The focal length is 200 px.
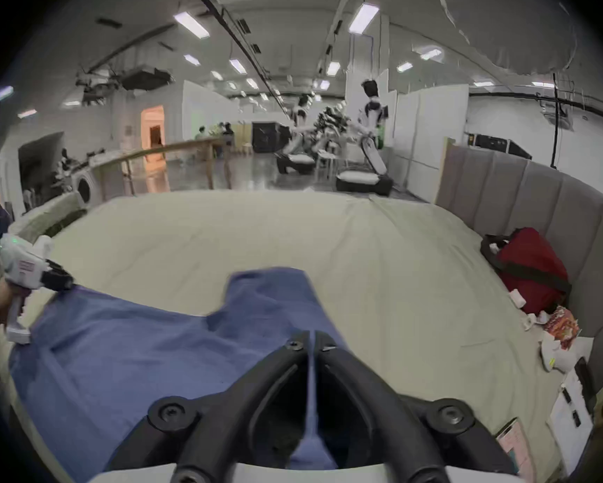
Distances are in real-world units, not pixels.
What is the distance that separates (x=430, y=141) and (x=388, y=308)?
2.899 metres

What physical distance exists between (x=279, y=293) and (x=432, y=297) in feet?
0.945

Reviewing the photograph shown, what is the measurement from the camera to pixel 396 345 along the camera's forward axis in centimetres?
23.4

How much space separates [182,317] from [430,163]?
303.4cm

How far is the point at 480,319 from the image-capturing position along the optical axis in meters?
0.251

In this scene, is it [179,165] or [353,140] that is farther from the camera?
[179,165]

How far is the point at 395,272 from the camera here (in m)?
0.385

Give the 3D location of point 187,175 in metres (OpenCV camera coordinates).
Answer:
(-2.865, -1.671, 4.312)

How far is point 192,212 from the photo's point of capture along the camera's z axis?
2.135 feet

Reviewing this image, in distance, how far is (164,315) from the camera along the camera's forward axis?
0.811 ft

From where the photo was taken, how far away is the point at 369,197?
0.896 meters

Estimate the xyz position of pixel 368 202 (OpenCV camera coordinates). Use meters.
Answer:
(0.289, -0.169, 0.815)

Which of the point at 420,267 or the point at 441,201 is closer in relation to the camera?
the point at 420,267

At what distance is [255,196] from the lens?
823 mm

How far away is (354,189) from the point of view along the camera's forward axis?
2209mm

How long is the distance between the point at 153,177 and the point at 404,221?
6169mm

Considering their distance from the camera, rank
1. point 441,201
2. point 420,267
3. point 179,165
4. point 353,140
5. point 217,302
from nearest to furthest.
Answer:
point 217,302 → point 420,267 → point 441,201 → point 353,140 → point 179,165

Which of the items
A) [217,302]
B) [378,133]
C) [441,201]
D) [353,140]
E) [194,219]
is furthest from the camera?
[353,140]

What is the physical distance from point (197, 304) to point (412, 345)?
0.340 m

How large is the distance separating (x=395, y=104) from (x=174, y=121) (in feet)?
21.211

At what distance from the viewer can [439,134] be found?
6.397 feet

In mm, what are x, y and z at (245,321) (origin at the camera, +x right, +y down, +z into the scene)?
(-79, 110, 256)

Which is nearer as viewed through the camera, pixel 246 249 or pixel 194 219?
pixel 246 249
